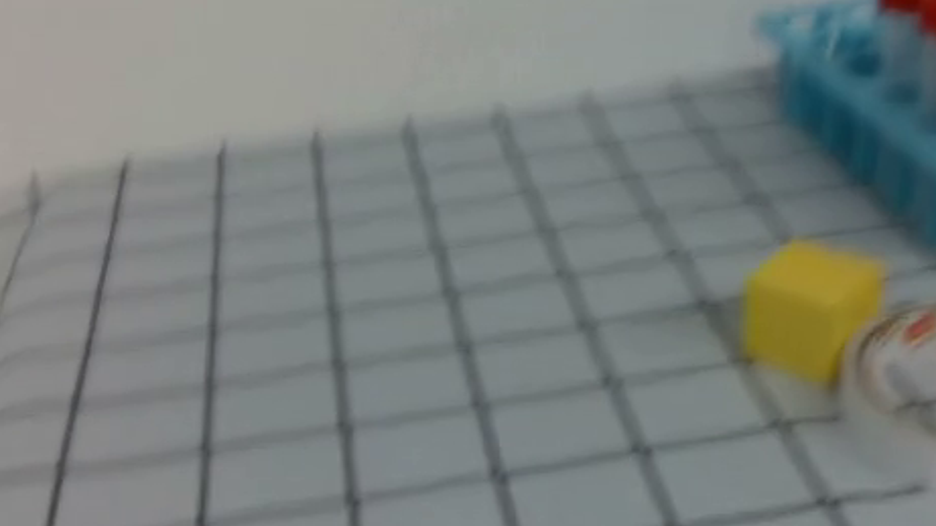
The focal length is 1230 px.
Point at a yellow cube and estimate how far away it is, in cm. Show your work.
Pixel: (813, 291)
Edges: (788, 370), (828, 248)
Size in pixels = √((828 − 788)² + (370 − 248)²) = 128 px
True size ≈ 4.5 cm
Depth = focal length × true size / size in pixels = 1230 × 4.5 / 128 = 43.2 cm
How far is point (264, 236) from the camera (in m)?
0.538
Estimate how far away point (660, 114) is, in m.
0.620
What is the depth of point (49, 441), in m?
0.424
